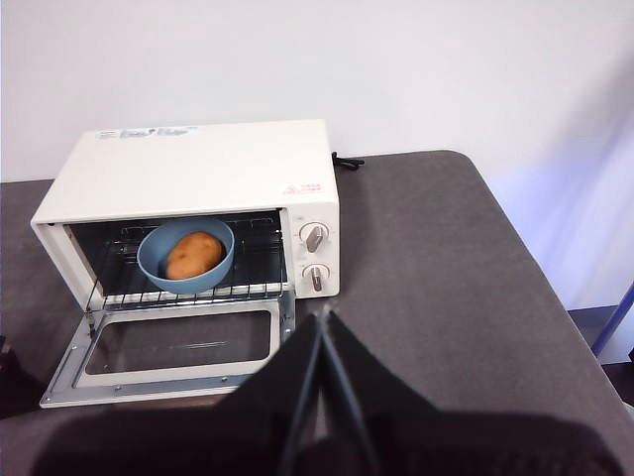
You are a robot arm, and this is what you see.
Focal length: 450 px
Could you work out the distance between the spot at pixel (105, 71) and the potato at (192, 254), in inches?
I get 18.0 inches.
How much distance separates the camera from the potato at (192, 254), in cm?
The potato at (192, 254) sits about 55.7 centimeters away.
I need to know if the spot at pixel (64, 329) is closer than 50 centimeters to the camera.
No.
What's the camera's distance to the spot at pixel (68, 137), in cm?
Estimated at 87.6 centimeters.
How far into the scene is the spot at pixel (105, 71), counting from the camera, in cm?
Approximately 79.9 centimeters.
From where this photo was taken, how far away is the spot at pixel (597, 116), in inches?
That's 39.0 inches.
